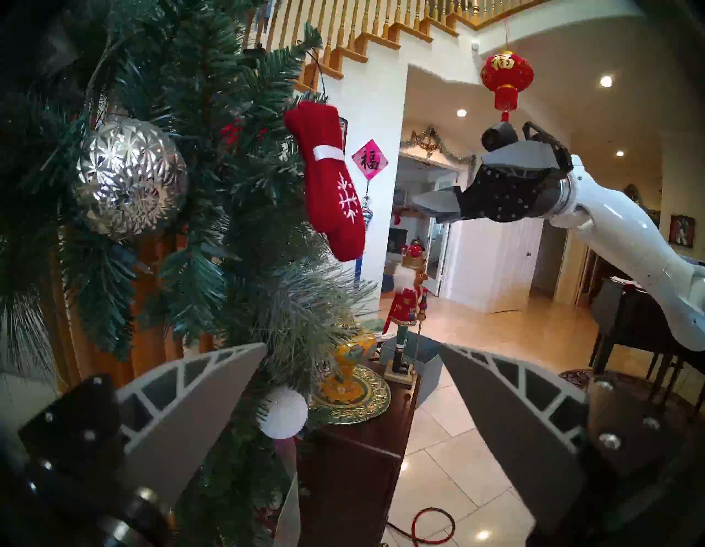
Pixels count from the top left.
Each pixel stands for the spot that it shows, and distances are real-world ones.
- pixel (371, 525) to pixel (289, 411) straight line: 18.9 inches
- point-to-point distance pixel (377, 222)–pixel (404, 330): 59.5 inches
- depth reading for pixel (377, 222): 83.4 inches
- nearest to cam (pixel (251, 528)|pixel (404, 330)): Pixel (251, 528)
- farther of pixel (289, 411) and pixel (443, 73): Pixel (443, 73)
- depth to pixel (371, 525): 21.1 inches
